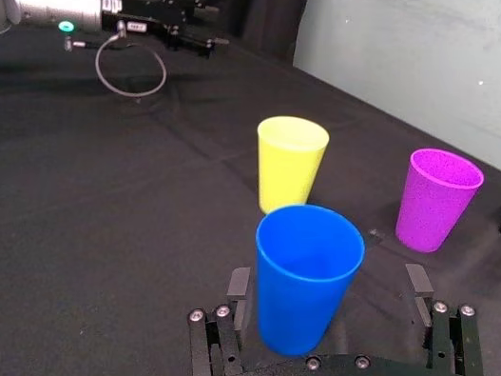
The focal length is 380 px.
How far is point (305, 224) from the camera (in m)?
0.246
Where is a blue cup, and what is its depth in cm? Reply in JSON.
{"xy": [310, 247], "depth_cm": 25.4}
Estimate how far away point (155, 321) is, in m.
0.245
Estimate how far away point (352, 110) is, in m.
0.627
